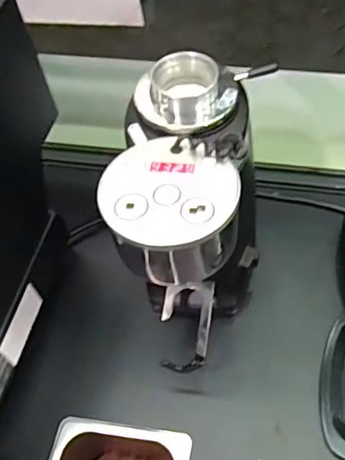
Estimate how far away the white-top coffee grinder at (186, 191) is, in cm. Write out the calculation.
Endpoints: (195, 50), (164, 367)
True span ~ 35.9 cm
Span in pixels = sqrt((195 - 164)**2 + (367 - 50)**2) = 319 px
Focal length ~ 490 px
Distance from the camera = focal length * true span / span in pixels = 490 * 35.9 / 319 = 55.1 cm
